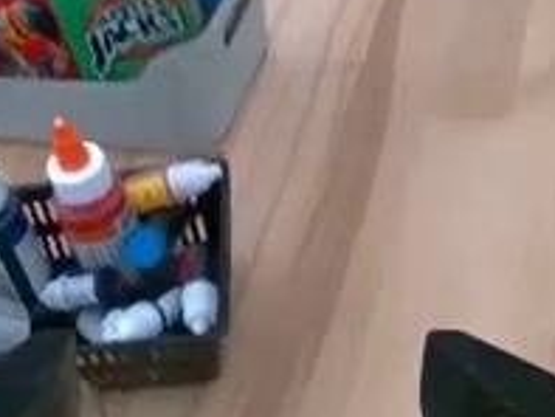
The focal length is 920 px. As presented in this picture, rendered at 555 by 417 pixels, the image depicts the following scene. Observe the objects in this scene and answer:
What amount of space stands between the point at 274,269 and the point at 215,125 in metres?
0.110

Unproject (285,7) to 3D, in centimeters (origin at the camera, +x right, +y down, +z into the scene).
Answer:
(0.4, -13.9, 63.7)

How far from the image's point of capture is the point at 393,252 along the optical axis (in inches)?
18.72

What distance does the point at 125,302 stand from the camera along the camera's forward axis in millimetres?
432

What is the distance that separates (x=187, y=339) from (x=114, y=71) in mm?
206

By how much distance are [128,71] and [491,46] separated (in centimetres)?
22.2

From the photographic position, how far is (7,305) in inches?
16.59

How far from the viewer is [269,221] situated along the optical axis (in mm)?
502

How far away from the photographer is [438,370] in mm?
105

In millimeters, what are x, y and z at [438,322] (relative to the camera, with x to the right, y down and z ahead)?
(74, 54, 442)

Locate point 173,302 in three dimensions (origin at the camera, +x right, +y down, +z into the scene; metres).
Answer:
(-0.049, 0.044, 0.419)

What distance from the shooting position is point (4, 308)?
0.418m

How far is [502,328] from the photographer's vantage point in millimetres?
434

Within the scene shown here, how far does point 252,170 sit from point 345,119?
0.064 meters

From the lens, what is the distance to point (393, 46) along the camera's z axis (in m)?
0.588

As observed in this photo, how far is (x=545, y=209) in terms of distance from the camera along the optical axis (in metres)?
0.480
